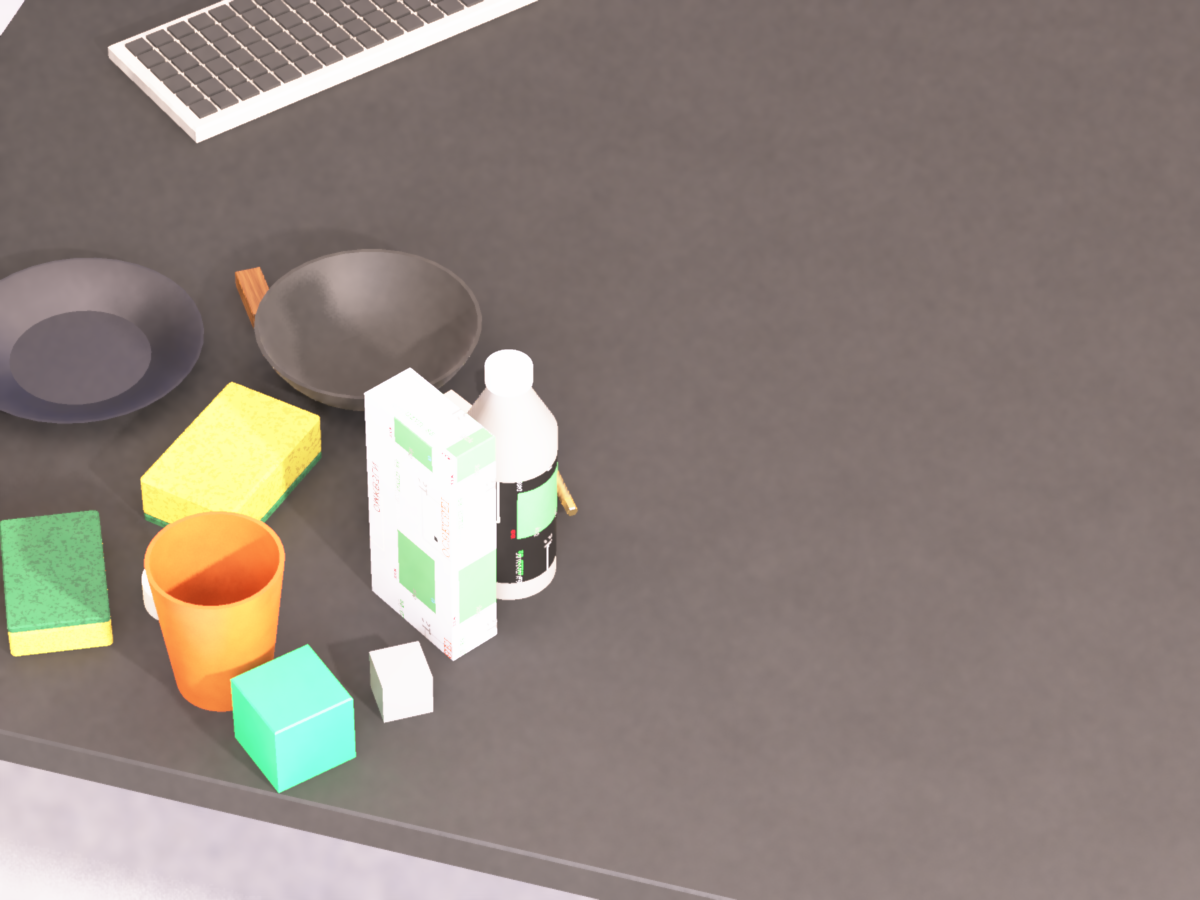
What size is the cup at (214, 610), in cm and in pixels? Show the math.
Physical size: about 12.8 cm
Edge pixels: (214, 511), (214, 710)
Apparent size = 710 - 511 = 199 px
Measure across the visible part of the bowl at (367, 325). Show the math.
Physical size: about 15.5 cm
Edge pixels: (264, 356), (473, 294)
Apparent size = sqrt((473 - 264)^2 + (356 - 294)^2) = 218 px
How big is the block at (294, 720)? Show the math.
Physical size: about 7.7 cm
Edge pixels: (268, 662), (319, 773)
Apparent size = sqrt((319 - 268)^2 + (773 - 662)^2) = 122 px
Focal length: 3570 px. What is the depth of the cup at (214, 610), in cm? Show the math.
Distance = focal length * physical size / apparent size = 3570 * 12.8 / 199 = 229.6 cm
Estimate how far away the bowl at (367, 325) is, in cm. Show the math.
Distance = focal length * physical size / apparent size = 3570 * 15.5 / 218 = 253.8 cm
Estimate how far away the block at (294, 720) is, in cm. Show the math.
Distance = focal length * physical size / apparent size = 3570 * 7.7 / 122 = 225.3 cm
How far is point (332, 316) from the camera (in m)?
2.549
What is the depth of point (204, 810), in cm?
315.4
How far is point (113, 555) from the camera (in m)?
2.387
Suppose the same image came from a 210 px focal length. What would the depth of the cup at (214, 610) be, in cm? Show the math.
Distance = focal length * physical size / apparent size = 210 * 12.8 / 199 = 13.5 cm
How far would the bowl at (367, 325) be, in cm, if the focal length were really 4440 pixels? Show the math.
Distance = focal length * physical size / apparent size = 4440 * 15.5 / 218 = 315.7 cm
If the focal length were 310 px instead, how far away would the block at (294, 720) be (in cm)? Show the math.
Distance = focal length * physical size / apparent size = 310 * 7.7 / 122 = 19.6 cm
